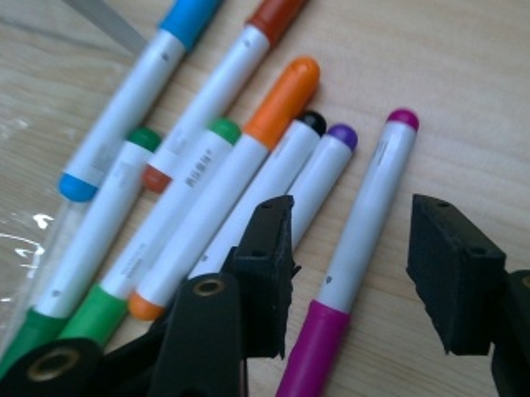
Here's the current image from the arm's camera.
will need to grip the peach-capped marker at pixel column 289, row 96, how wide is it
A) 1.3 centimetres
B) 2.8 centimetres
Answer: A
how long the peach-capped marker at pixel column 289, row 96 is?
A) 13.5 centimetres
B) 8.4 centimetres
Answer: A
